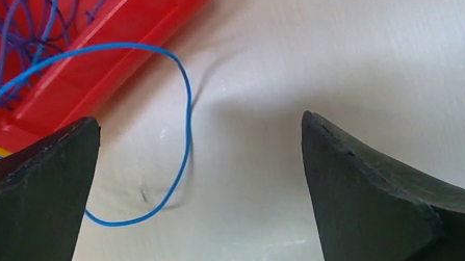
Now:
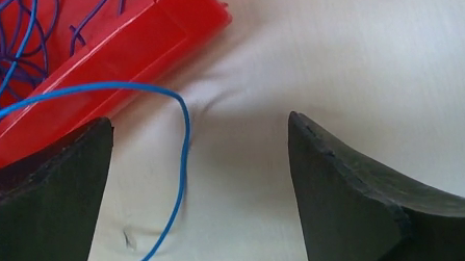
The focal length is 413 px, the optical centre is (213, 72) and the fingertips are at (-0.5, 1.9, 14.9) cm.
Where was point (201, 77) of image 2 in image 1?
[199, 47]
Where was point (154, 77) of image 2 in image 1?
[155, 44]
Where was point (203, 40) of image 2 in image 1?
[194, 8]
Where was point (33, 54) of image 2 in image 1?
[57, 39]
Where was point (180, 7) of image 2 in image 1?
out of view
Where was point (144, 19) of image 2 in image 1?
out of view
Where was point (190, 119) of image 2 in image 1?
[190, 81]
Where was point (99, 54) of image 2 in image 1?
[106, 25]
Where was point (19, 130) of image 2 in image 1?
[45, 98]
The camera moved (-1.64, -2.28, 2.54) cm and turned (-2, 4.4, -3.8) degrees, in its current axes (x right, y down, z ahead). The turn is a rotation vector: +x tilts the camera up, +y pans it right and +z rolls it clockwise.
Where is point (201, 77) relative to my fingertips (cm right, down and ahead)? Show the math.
In image 1: (199, 47)
Lens distortion: small
Without the rotation = (199, 47) rotated by (2, -4.4, 3.8) degrees = (169, 30)
Parallax in y = 30 − 77 = -47 px
Pixels from centre = 30 − 72 = -42 px
Depth = (focal length × move down − pixels from centre × move ahead) ÷ parallax = (413 × (-2.28) − (-42) × 2.54) ÷ (-47) = (-941.64 − (-106.68)) ÷ (-47) = -834.96 ÷ (-47) = 17.8 cm
Right of the camera = (x − centre x) × depth ÷ focal length = (201 − 213) × 17.8 ÷ 413 = -0.5 cm
Down from the camera = (y − centre y) × depth ÷ focal length = (77 − 72) × 17.8 ÷ 413 = 0.2 cm
Offset = (right, down, depth) − fingertips = (-0.5, 0.2, 17.8) − (-0.5, 1.9, 14.9) = (0.0, -1.7, 2.9) cm
Between the fingers? no
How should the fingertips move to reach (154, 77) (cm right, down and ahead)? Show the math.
In image 1: (155, 44)
Lens distortion: small
Without the rotation = (155, 44) rotated by (2, -4.4, 3.8) degrees = (125, 24)
Parallax in y = 24 − 77 = -53 px
Pixels from centre = 24 − 72 = -48 px
Depth = (focal length × move down − pixels from centre × move ahead) ÷ parallax = (413 × (-2.28) − (-48) × 2.54) ÷ (-53) = (-941.64 − (-121.92)) ÷ (-53) = -819.72 ÷ (-53) = 15.5 cm
Right of the camera = (x − centre x) × depth ÷ focal length = (154 − 213) × 15.5 ÷ 413 = -2.2 cm
Down from the camera = (y − centre y) × depth ÷ focal length = (77 − 72) × 15.5 ÷ 413 = 0.2 cm
Offset = (right, down, depth) − fingertips = (-2.2, 0.2, 15.5) − (-0.5, 1.9, 14.9) = (-1.7, -1.7, 0.6) cm
Between the fingers? no
